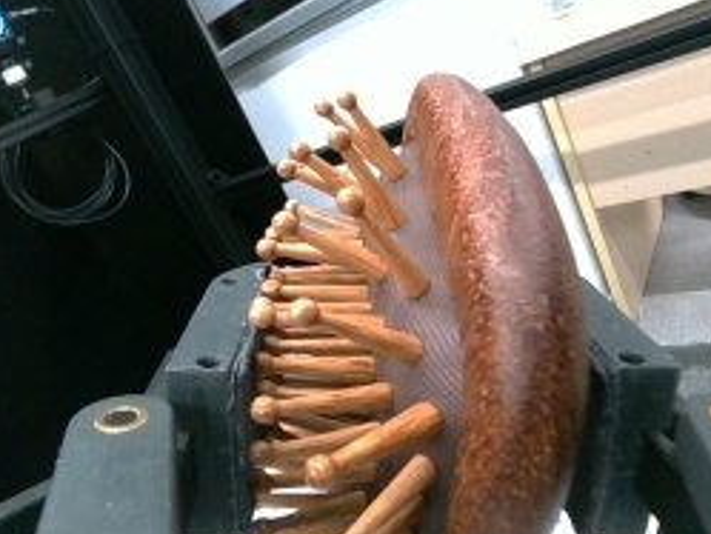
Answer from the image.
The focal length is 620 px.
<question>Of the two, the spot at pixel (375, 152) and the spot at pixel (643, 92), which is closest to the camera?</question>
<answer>the spot at pixel (375, 152)</answer>
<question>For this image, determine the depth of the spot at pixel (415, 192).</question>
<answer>about 10.8 centimetres</answer>
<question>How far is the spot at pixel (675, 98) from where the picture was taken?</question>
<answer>about 117.3 centimetres</answer>
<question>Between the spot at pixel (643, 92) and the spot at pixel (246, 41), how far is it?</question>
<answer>about 88.6 centimetres</answer>
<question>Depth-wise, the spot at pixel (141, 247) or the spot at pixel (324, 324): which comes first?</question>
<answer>the spot at pixel (324, 324)</answer>
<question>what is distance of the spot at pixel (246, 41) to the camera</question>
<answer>about 148.7 centimetres</answer>
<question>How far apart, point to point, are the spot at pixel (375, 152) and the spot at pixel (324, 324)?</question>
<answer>about 3.8 centimetres</answer>
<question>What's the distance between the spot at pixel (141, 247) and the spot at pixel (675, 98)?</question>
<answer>about 117.3 centimetres</answer>
